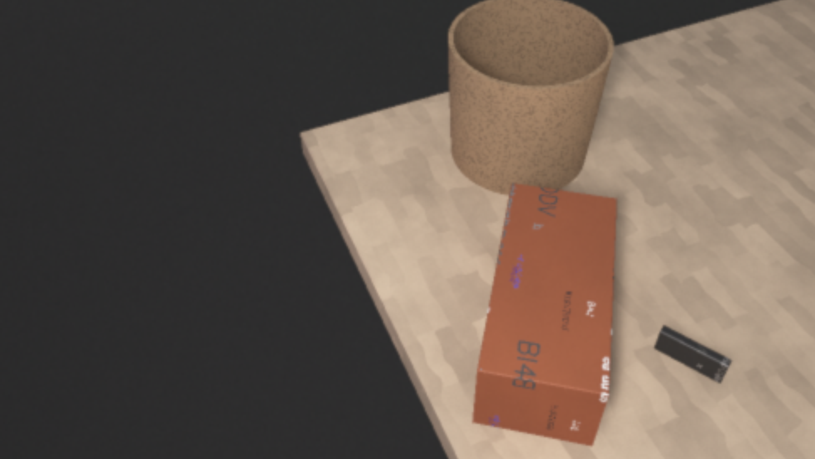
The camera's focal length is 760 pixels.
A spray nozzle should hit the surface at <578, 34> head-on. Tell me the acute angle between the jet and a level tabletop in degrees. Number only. 2
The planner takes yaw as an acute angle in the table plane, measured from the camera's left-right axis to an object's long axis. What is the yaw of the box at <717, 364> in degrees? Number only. 36
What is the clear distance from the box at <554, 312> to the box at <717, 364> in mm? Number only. 40
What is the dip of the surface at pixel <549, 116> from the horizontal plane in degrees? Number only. 88
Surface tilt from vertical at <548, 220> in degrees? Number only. 90
